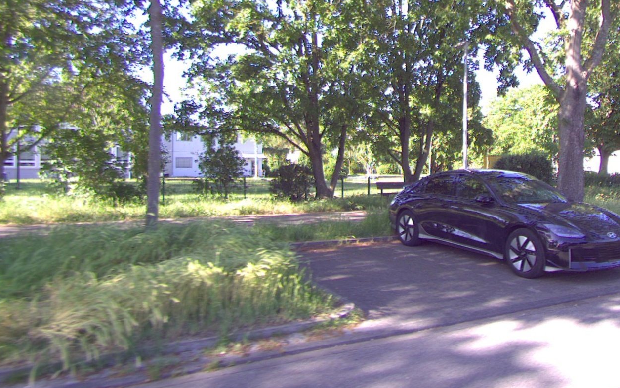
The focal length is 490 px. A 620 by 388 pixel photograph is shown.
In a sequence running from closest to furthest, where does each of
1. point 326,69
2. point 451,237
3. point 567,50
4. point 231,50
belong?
1. point 451,237
2. point 567,50
3. point 231,50
4. point 326,69

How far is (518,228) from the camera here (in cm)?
680

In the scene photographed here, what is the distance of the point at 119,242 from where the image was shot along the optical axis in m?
5.93

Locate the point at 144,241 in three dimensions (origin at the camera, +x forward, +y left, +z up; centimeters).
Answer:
(569, 180, -50)

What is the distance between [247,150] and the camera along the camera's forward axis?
68147mm

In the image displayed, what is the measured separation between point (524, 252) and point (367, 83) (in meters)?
11.2

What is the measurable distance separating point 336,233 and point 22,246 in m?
5.33

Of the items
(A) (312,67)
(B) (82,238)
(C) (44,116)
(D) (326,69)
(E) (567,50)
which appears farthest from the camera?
(A) (312,67)

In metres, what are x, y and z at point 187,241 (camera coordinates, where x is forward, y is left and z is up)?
(6.64, 1.56, -0.59)

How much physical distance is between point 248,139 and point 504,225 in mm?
63002

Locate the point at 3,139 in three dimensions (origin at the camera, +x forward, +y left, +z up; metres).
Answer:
(14.45, 8.37, 1.49)

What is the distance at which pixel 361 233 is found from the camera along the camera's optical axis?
389 inches

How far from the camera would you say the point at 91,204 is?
552 inches

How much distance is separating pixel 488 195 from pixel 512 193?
370mm

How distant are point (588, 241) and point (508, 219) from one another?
1126mm

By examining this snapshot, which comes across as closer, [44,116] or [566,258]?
[566,258]

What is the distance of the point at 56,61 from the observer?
1275 centimetres

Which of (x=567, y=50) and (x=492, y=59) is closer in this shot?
(x=567, y=50)

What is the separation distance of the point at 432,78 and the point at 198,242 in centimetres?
1424

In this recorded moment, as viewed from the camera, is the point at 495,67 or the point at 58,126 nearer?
the point at 58,126

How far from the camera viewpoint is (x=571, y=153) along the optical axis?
32.5ft

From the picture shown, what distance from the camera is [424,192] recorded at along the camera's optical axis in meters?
9.11

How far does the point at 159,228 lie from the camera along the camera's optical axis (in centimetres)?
653
